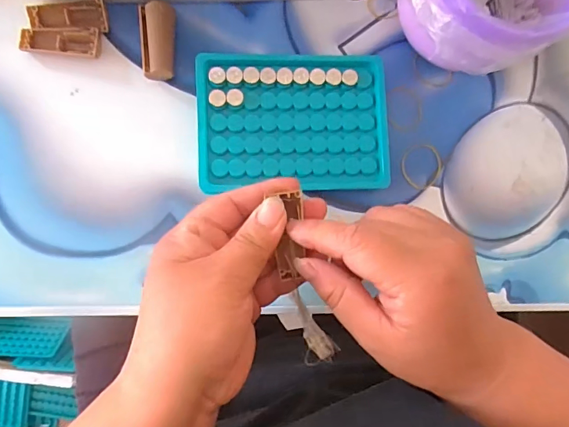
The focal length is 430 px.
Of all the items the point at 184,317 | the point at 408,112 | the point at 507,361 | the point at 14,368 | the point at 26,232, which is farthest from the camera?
the point at 14,368

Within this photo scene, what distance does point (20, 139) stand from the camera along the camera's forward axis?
0.949 ft

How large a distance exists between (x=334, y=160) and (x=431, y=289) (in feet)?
0.427

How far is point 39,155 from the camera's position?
29.2cm

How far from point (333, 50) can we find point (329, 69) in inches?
1.34

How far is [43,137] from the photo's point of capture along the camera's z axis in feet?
0.959

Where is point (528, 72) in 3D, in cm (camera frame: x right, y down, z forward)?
(19.6, -11.3, 34.9)

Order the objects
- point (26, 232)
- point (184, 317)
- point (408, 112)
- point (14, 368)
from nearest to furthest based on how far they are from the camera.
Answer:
point (184, 317) < point (26, 232) < point (408, 112) < point (14, 368)

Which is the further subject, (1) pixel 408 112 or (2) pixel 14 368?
(2) pixel 14 368

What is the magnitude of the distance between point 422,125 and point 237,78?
0.144m

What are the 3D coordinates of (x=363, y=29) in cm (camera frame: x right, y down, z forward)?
(6.1, -14.0, 33.0)

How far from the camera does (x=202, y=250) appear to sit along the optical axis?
22.5 centimetres

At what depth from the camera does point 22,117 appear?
0.949ft

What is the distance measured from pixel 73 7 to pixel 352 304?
26.2 centimetres

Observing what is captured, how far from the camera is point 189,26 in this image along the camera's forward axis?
12.26 inches

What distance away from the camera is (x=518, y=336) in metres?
0.242

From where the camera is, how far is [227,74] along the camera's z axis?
0.292 metres

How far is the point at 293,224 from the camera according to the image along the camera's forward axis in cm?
23.9

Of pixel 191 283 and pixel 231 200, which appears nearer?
pixel 191 283

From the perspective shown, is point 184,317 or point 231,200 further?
point 231,200

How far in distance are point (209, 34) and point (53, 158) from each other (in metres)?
0.140

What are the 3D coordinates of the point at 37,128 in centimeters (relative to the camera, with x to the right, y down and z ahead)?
(-16.7, -5.7, 29.1)

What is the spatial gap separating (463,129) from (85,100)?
0.280 meters
